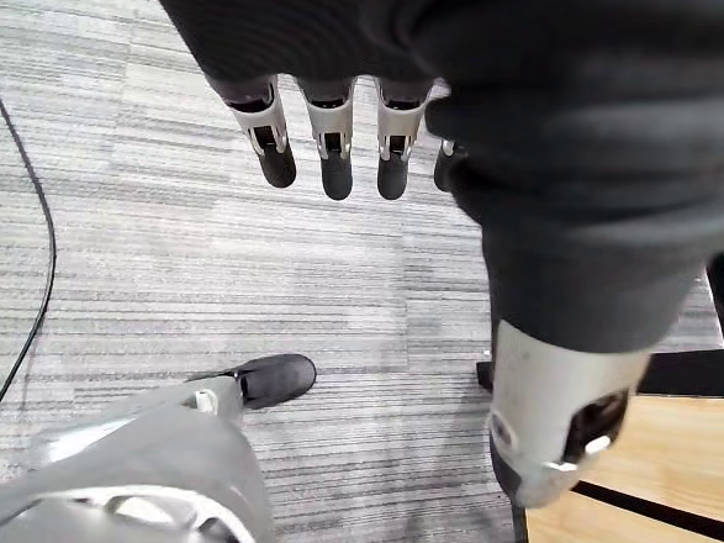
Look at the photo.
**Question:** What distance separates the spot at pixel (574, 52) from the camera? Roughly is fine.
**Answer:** 5 cm

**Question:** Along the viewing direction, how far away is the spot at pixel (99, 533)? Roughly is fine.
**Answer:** 15 cm

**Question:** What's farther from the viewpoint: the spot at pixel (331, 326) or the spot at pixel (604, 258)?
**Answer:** the spot at pixel (331, 326)

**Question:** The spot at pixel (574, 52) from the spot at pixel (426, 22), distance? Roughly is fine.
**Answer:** 2 cm

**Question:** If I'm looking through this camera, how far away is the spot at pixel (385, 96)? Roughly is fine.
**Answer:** 14 cm

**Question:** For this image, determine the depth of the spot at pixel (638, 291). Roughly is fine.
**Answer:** 6 cm

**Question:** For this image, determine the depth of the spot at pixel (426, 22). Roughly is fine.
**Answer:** 6 cm

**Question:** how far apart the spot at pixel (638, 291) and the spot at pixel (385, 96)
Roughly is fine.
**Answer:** 11 cm

